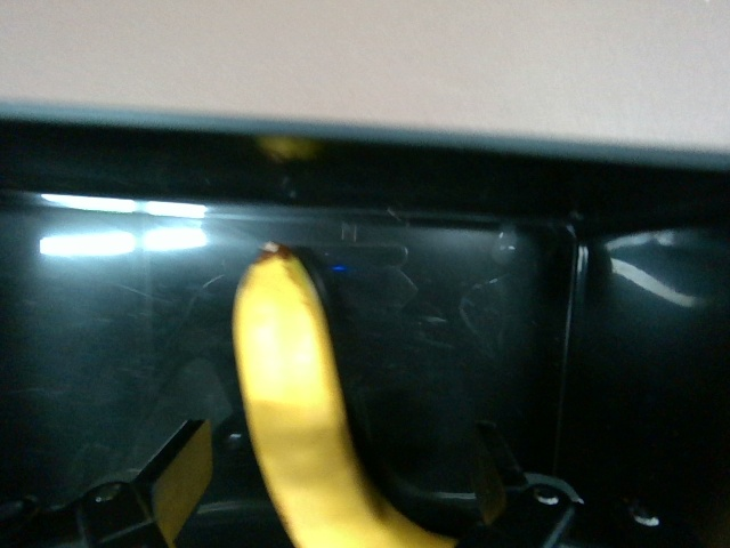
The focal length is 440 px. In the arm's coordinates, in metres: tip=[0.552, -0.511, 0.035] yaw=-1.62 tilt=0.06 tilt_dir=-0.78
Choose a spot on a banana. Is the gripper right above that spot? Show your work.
Banana: at (291, 400)
Going straight down, the gripper lands at: (341, 443)
Gap right in the image ≈ -0.018 m
Gap up in the image ≈ 0.018 m
Image right, in the arm's axes = (cos(yaw), sin(yaw)) = (cos(-1.62), sin(-1.62)) = (-0.049, -0.999)
Image up, in the arm's axes = (-sin(yaw), cos(yaw)) = (0.999, -0.049)
Move = gap right × image right + gap up × image up = -0.018 × (-0.049, -0.999) + 0.018 × (0.999, -0.049) = (0.019, 0.017) m
New position = tip + move = (0.552, -0.511) + (0.019, 0.017) = (0.571, -0.494) m
Length of the move = √(0.019² + 0.017²) = 0.025 m
Lined up (within 0.02 m)? 0.025 ≥ 0.02, so no
